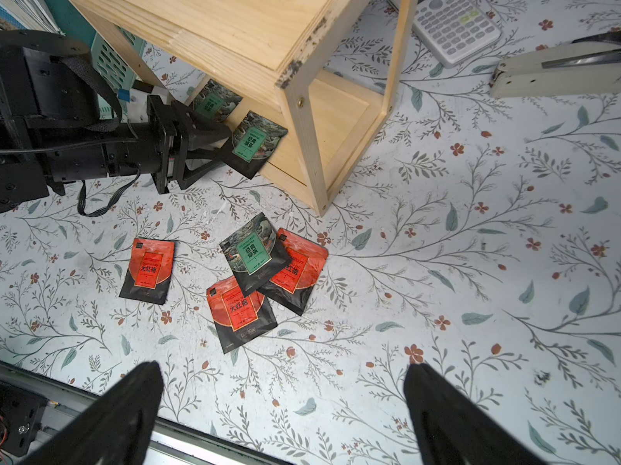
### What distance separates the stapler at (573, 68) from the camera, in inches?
13.4 inches.

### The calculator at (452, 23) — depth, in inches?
15.8 inches.

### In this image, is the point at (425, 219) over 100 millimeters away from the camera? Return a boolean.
True

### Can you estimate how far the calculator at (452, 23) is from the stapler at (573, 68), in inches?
6.3 inches.

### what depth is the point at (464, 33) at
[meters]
0.395 meters.

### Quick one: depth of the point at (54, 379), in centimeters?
36.1 centimeters.

